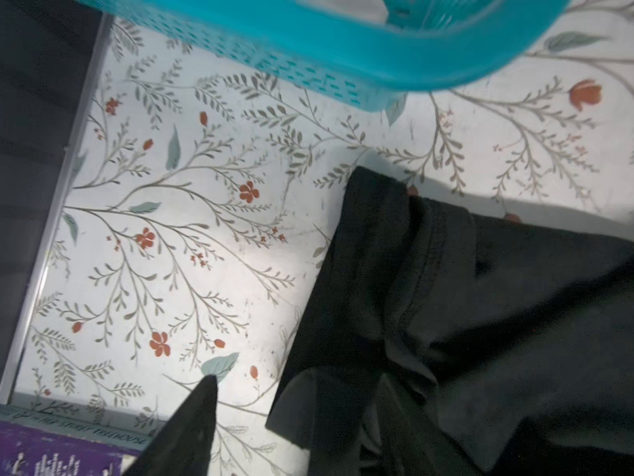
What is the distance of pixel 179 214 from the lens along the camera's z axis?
0.193 meters

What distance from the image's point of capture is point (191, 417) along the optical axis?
71 mm

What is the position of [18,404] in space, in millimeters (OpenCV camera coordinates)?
(-258, 134, 209)

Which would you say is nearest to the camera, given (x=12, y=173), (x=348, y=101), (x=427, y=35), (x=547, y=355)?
(x=427, y=35)

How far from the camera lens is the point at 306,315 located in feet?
0.574

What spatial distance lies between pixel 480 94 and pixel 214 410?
20.4 centimetres

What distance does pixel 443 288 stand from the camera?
13.4 centimetres

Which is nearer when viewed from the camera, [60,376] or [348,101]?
[348,101]

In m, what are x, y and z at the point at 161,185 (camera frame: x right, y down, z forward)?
(-0.120, -0.037, 0.196)

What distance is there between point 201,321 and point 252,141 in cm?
12.7

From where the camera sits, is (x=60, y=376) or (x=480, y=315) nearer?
(x=480, y=315)

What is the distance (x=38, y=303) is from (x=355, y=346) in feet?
0.875

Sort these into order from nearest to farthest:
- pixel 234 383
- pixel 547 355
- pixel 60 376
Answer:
pixel 547 355 < pixel 234 383 < pixel 60 376

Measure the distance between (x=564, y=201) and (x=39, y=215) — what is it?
0.441 metres

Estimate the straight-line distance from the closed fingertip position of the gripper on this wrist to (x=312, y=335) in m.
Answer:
0.076

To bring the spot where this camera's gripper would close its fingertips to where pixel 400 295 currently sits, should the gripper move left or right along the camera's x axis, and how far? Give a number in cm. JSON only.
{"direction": "right", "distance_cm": 4.9}

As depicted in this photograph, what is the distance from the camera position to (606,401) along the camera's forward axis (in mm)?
142

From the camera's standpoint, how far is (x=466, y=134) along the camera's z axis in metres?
0.168

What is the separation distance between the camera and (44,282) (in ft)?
0.686

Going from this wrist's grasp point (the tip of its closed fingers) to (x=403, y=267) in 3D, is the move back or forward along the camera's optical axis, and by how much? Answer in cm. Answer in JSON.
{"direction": "forward", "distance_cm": 4.4}

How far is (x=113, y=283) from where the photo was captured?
200 mm

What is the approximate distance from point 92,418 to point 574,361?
0.318m

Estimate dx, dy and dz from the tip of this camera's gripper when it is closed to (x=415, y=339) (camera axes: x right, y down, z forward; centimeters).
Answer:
(5.9, -0.2, 4.9)

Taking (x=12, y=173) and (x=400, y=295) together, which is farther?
(x=12, y=173)

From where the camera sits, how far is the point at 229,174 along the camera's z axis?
188 mm

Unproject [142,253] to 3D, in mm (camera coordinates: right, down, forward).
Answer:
(-136, 11, 197)

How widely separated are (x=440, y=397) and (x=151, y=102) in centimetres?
26.3
